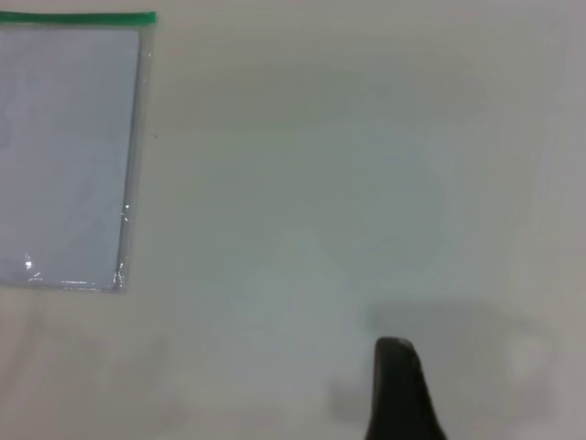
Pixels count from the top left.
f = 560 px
Tell me how far it is between the bag near column 65, row 156 and the point at column 237, row 84. [metres] 0.156 meters
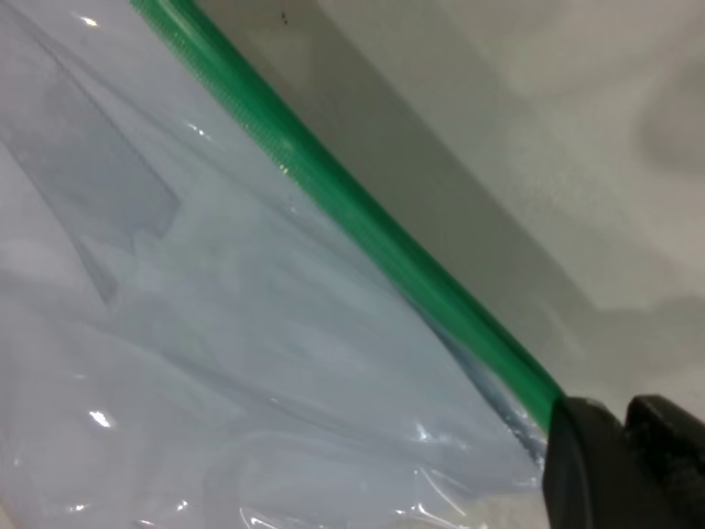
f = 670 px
Tell me how far it is between the zipper near column 364, row 215 and the point at column 347, row 53. [metres] 0.064 meters
